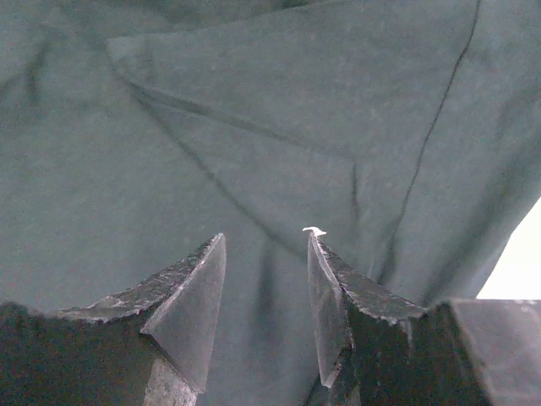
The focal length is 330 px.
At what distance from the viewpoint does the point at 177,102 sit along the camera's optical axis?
210 millimetres

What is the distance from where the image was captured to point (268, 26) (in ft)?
0.684

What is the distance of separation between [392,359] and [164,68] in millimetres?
208

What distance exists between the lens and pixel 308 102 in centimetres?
22.1

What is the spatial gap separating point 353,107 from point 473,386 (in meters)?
0.216

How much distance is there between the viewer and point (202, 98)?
0.696 ft

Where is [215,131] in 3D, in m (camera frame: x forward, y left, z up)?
(0.216, 0.040, 0.045)

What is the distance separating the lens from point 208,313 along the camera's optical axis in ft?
0.376

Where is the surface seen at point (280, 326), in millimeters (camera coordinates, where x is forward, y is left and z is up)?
(248, -2, -93)

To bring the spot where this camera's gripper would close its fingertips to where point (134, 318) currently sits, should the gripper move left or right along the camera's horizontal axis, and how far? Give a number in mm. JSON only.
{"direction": "left", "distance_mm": 21}

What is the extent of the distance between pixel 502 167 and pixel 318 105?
153mm

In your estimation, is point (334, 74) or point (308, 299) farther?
point (308, 299)

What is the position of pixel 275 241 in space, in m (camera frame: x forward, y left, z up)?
(0.236, 0.002, -0.028)

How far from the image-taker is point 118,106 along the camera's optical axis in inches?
8.09

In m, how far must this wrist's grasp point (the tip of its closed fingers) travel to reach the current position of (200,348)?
0.056

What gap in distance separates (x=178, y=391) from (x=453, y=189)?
23.7 cm

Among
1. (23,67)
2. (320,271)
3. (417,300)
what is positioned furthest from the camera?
(417,300)

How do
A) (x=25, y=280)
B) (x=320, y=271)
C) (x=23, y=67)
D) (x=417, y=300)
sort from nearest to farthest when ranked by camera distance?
1. (x=320, y=271)
2. (x=23, y=67)
3. (x=25, y=280)
4. (x=417, y=300)

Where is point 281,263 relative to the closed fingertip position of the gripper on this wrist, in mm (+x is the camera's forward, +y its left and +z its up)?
(91, -9, -26)

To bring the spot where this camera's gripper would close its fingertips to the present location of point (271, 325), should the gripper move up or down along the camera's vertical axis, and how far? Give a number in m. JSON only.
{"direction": "down", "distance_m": 0.074}

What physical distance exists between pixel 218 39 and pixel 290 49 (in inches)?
1.80

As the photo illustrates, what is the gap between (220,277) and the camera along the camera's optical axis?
137 mm

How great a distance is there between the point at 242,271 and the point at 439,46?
0.210 m

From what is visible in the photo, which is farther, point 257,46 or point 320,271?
point 257,46

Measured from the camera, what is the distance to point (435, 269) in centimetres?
26.0

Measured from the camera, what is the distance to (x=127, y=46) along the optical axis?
199 mm
